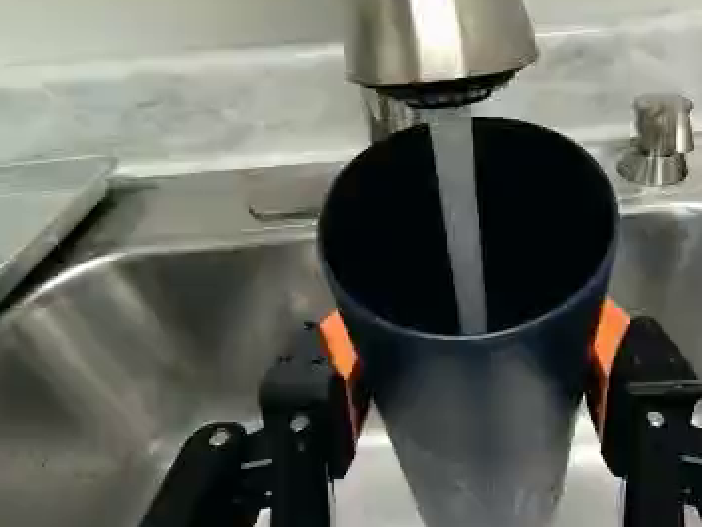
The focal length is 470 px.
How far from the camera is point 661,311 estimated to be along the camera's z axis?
0.301 metres

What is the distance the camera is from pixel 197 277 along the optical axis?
0.379m

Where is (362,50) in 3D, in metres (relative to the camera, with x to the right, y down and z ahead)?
(0.003, -0.054, 0.118)

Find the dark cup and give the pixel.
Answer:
[488, 416]

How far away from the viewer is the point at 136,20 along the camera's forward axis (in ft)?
1.388

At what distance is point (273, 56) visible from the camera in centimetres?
40.2

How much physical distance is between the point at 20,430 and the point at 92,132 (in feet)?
0.804

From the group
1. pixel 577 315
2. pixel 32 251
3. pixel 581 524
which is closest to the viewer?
pixel 577 315

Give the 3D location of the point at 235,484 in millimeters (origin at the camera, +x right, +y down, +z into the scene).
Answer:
(-26, 52, 128)

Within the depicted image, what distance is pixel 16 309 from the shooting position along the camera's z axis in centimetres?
35.3

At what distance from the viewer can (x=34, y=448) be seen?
357 mm

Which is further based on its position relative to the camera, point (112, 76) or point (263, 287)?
point (112, 76)

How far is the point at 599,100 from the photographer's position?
357 mm

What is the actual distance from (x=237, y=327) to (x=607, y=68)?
36.1cm

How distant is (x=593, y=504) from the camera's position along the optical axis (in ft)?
1.094

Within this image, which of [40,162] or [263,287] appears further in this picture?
[40,162]

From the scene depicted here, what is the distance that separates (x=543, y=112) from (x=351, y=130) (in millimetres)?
170

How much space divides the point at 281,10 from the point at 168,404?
1.080 ft
